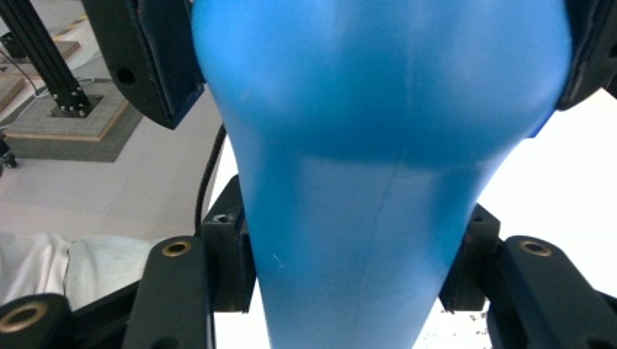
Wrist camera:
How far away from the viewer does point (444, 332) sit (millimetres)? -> From the viewpoint of this photo, point (444, 332) is 237 mm away.
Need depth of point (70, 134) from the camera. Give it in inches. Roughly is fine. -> Point (70, 134) sits 52 in from the camera.
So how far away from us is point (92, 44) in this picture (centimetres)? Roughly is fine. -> The camera sees point (92, 44) at a depth of 189 cm.
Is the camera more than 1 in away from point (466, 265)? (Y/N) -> Y
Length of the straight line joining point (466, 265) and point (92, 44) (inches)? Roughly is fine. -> The actual distance between point (466, 265) and point (92, 44) is close to 94 in.
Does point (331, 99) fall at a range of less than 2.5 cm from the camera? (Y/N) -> N
